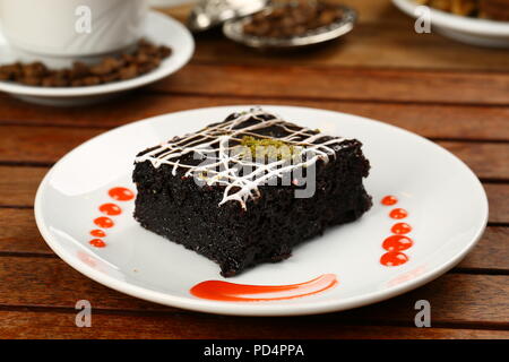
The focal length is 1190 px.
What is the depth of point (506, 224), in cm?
54.4
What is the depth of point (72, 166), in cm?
55.2
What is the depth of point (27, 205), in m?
0.559
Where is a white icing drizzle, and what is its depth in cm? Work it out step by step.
Location: (232, 161)
Opposite edges: (135, 161), (343, 138)
Span in the image = √((343 − 135)² + (161 − 138)²) = 209 px
Real span ≈ 9.1 cm
Distance = focal length × real span / span in the image = 1190 × 9.1 / 209 = 51.8 cm
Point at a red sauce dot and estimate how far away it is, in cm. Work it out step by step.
Location: (397, 243)
Opposite edges: (382, 244), (413, 241)
Span in the image = √((413 − 382)² + (244 − 241)²) = 31 px
Real span ≈ 1.3 cm
Distance = focal length × real span / span in the image = 1190 × 1.3 / 31 = 49.9 cm
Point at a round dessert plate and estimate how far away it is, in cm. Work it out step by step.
Location: (290, 278)
Opposite edges: (39, 224), (483, 224)
Span in the image = 483 − 39 = 444 px
Real span ≈ 19.2 cm
Distance = focal length × real span / span in the image = 1190 × 19.2 / 444 = 51.5 cm
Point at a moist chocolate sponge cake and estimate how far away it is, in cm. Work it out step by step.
Location: (250, 188)
Opposite edges: (137, 197), (365, 177)
Span in the image = √((365 − 137)² + (197 − 177)²) = 229 px
Real span ≈ 9.9 cm
Distance = focal length × real span / span in the image = 1190 × 9.9 / 229 = 51.4 cm
